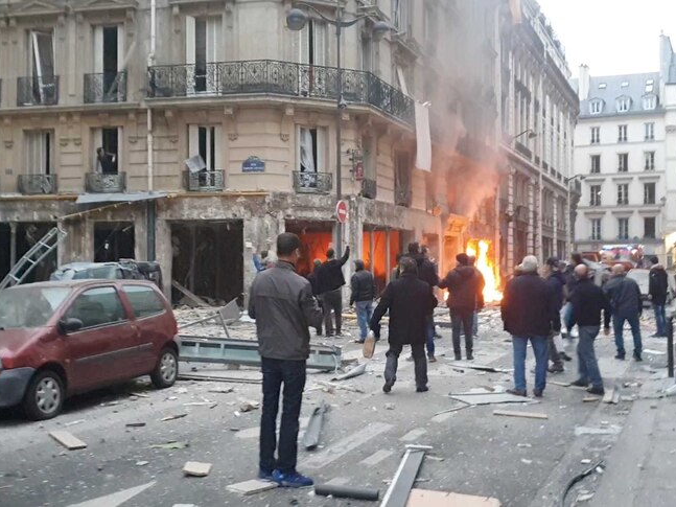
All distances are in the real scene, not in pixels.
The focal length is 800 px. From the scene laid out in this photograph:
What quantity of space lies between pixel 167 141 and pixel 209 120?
162 centimetres

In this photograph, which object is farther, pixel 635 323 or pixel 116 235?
pixel 116 235

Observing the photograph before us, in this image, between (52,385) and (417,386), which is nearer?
(52,385)

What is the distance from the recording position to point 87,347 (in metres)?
9.00

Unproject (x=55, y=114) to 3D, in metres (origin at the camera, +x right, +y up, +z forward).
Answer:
(-9.41, 4.64, 26.63)

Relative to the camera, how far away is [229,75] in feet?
82.6

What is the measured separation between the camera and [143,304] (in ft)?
34.0

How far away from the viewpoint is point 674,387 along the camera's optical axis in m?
9.67

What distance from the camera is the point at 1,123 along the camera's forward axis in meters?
27.2

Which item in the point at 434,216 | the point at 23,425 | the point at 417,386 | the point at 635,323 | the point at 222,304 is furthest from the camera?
the point at 434,216

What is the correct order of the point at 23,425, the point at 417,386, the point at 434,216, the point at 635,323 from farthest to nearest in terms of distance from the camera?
1. the point at 434,216
2. the point at 635,323
3. the point at 417,386
4. the point at 23,425

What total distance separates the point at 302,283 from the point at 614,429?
3.97 meters

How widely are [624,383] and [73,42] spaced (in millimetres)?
21710

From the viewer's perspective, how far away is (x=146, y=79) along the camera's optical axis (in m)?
26.1

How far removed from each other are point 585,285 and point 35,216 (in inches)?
826

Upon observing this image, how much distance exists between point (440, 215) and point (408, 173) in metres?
3.76

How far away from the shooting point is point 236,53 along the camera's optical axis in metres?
25.3

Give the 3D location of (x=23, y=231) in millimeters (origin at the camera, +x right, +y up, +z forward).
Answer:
(-10727, 749, 27209)

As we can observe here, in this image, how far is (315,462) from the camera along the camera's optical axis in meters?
6.72

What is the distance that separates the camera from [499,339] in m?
17.8

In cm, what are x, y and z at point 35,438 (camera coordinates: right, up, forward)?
(-289, -176, 760)

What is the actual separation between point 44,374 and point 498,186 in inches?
1431
